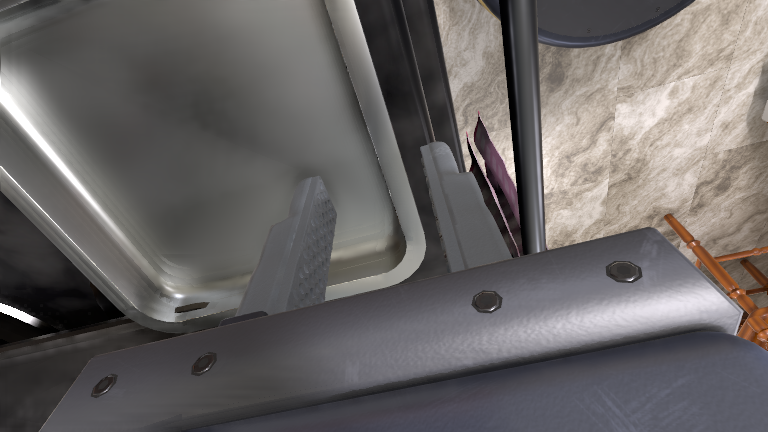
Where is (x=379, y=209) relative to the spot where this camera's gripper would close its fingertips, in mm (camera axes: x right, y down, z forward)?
(1, 10, 52)

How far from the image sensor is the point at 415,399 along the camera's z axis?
51 mm

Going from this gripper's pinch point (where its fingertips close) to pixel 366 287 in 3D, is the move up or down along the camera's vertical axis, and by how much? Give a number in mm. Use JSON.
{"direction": "down", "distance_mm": 53}

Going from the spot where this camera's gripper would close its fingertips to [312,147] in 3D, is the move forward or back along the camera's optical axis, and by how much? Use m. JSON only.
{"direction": "forward", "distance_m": 0.031}

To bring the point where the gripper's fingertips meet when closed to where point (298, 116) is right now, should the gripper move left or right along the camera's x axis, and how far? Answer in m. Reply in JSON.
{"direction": "left", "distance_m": 0.037}

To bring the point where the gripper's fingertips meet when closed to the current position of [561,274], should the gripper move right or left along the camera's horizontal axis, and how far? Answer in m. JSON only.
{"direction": "right", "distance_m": 0.031}

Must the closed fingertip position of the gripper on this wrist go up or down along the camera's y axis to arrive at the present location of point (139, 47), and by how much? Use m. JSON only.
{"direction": "up", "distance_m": 0.057}

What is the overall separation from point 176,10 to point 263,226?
0.11 metres

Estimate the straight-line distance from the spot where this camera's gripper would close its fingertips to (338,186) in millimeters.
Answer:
48

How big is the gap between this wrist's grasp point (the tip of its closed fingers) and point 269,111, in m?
0.06

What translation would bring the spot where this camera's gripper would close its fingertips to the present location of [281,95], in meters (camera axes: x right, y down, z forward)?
(-0.043, -0.040, 0.017)

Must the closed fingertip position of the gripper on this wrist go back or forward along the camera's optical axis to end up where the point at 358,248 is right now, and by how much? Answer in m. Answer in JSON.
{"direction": "forward", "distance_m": 0.065}

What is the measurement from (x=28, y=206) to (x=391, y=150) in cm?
16.9

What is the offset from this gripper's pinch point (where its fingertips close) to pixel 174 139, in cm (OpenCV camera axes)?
(-9.7, -2.3, 2.8)

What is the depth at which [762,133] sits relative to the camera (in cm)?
123.2

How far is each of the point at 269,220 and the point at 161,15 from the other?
0.10 metres

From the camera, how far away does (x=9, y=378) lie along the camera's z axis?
0.31m

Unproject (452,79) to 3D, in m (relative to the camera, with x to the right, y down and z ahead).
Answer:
(0.195, -0.389, 1.091)

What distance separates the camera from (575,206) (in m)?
1.41

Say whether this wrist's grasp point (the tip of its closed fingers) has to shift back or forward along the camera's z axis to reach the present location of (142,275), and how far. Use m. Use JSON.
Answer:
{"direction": "forward", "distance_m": 0.068}
